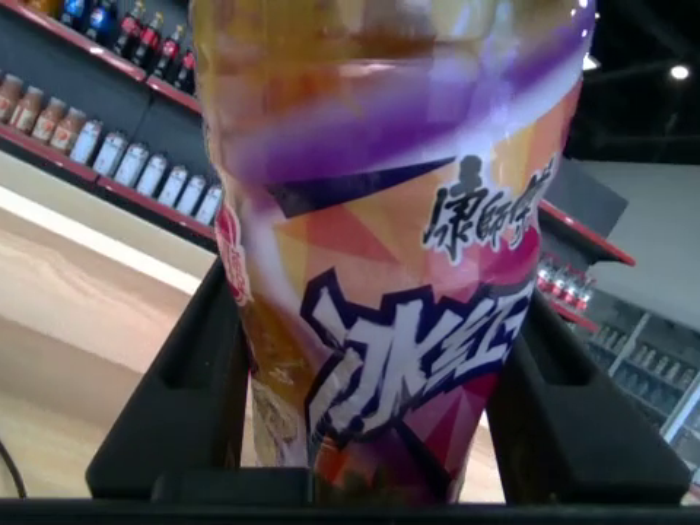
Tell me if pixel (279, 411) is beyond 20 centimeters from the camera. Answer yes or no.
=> No
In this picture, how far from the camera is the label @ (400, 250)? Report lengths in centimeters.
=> Around 6.5 centimeters
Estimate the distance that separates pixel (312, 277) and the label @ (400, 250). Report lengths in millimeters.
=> Around 13 millimeters
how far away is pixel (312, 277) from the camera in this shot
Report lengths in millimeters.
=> Around 68 millimeters
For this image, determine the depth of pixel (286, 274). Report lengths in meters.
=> Around 0.069 meters
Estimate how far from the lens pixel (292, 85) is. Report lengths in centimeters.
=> Around 5.8 centimeters
